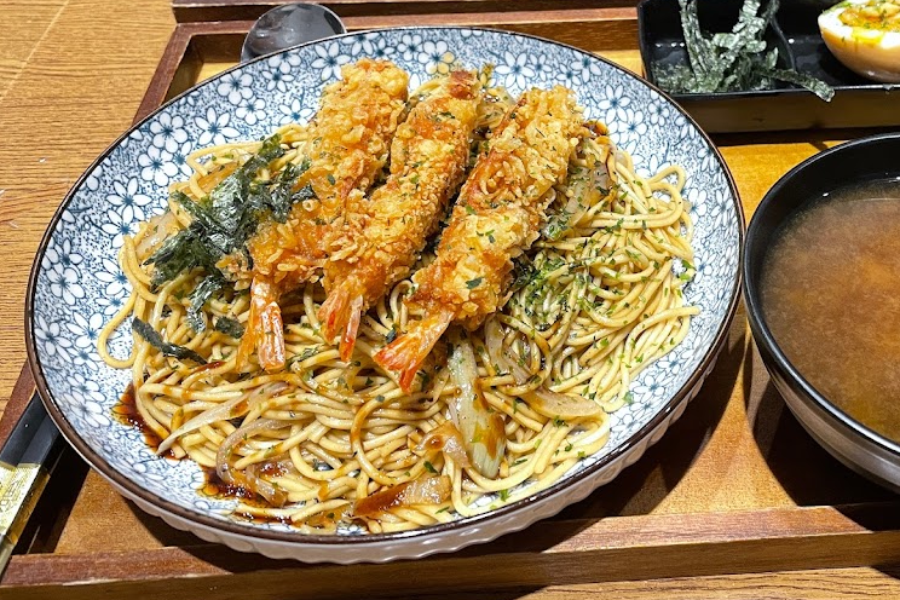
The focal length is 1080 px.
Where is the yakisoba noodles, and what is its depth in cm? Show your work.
Position in the image: (455, 387)
Endpoints: (133, 387), (687, 278)
Span in pixels = √((687 − 133)² + (387 − 278)²) = 565 px
Actual span ≈ 17.3 cm
Distance = focal length × actual span / span in pixels = 1080 × 17.3 / 565 = 33.1 cm
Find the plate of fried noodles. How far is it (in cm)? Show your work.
Position in the image: (385, 290)
Endpoints: (33, 364), (742, 221)
Span in pixels = √((742 − 33)² + (364 − 221)²) = 723 px
Actual span ≈ 22.8 cm
Distance = focal length × actual span / span in pixels = 1080 × 22.8 / 723 = 34.1 cm
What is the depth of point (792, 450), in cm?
31.6
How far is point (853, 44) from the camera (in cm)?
40.6
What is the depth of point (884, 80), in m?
0.414
